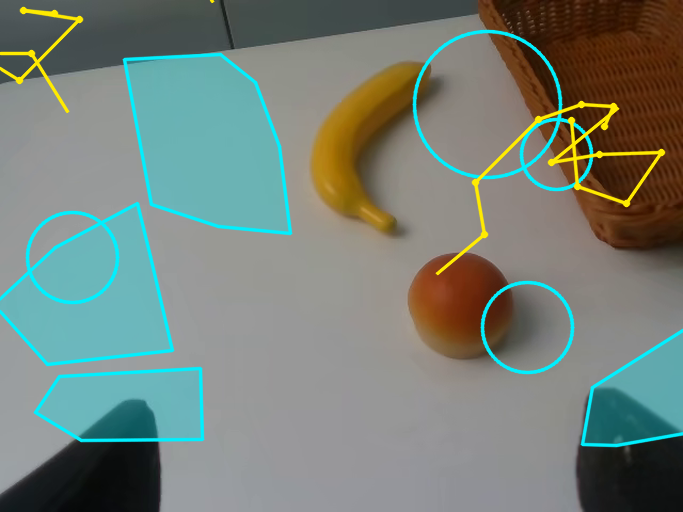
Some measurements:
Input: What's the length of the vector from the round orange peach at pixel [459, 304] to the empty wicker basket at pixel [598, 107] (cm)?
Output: 29.0 centimeters
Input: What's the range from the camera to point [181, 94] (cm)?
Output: 58.4 centimeters
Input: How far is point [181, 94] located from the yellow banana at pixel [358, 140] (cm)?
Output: 22.7 centimeters
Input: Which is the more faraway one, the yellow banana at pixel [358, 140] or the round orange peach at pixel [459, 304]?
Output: the yellow banana
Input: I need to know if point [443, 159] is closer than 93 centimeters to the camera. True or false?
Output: true
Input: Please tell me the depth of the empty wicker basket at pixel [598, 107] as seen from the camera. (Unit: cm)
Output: 50.3 centimeters
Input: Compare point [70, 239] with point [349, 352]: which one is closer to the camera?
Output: point [349, 352]
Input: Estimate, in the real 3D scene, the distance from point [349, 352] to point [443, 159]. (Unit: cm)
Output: 21.2 centimeters
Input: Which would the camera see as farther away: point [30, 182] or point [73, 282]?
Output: point [30, 182]
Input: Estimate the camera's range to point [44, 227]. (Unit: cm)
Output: 47.1 centimeters
